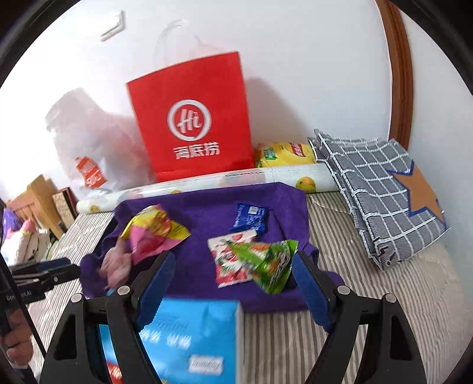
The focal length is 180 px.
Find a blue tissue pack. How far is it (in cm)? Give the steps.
Location: (250, 216)
Edges: (236, 217), (265, 221)
Size in the image = sqrt((265 - 236)^2 + (221 - 217)^2) = 29 px
Physical size: about 4.6 cm
Distance from the camera = focal length * physical size / size in the image = 180 * 4.6 / 29 = 28.6 cm
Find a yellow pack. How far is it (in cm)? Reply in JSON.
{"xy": [270, 154], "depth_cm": 38.5}
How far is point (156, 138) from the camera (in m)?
0.338
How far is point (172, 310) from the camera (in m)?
0.140
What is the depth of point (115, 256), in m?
0.214
